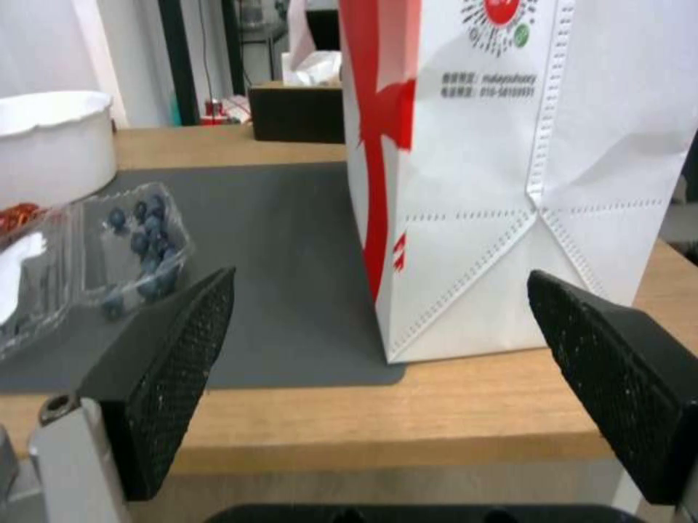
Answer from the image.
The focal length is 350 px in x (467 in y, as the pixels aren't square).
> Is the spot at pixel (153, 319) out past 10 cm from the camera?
No
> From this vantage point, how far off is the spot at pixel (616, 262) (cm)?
25.4 cm
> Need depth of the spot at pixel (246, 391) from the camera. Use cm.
26.5 cm
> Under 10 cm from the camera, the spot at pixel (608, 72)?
No
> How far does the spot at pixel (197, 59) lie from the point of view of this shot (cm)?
102.7 cm
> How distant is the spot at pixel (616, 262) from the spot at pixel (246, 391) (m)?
0.282 m
